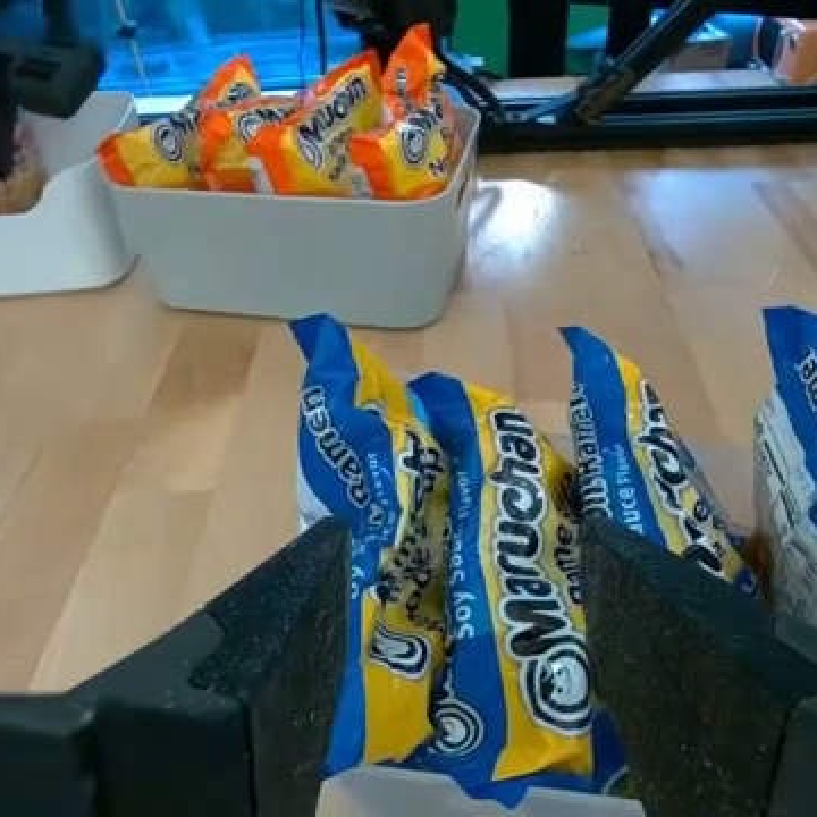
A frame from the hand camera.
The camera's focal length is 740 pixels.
### how far should the hand go to the side and up or down to be in front of the orange packet near (300,146)
Left: 5.8 cm, up: 5.7 cm.

### How far are the gripper fingertips from the white bin near (48,248)?
40.3 cm.

### how far till the fingertips are even with the orange packet near (300,146)
29.5 cm.

